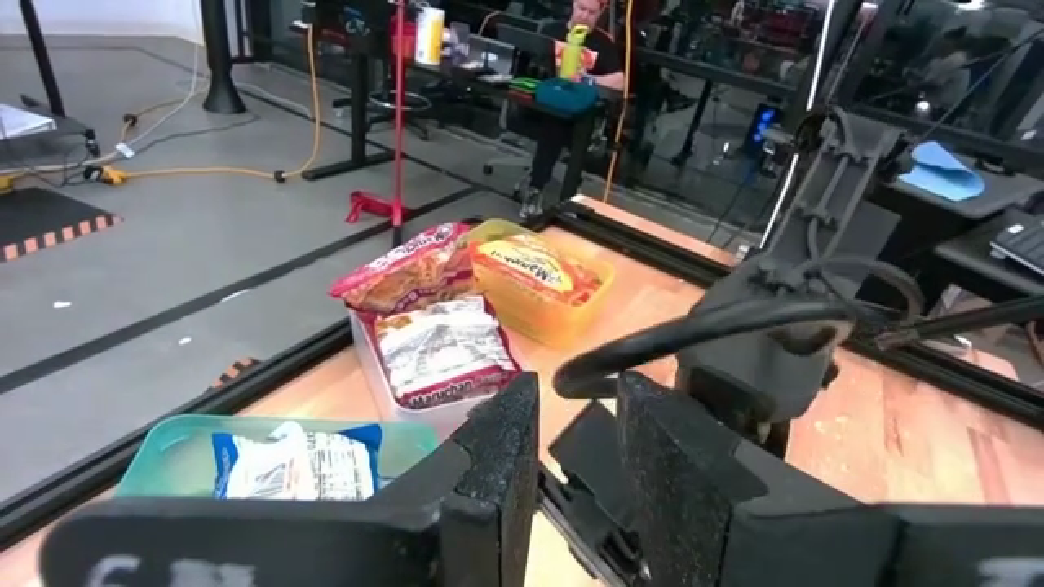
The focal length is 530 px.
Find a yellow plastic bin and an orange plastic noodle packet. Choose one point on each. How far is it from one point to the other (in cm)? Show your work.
Yellow plastic bin: at (552, 320), depth ~ 58.5 cm
Orange plastic noodle packet: at (516, 255), depth ~ 61.4 cm
Gap in the image plane ~ 8.5 cm
Depth gap = 61.4 - 58.5 = 2.9 cm
Straight-line distance = sqrt(gap in the image plane**2 + depth gap**2) = sqrt(8.5**2 + 2.9**2) = 9.0 cm
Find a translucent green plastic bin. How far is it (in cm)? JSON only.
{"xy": [172, 472], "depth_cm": 37.2}
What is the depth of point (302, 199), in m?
2.529
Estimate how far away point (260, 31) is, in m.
3.709
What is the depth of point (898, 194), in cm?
103.4
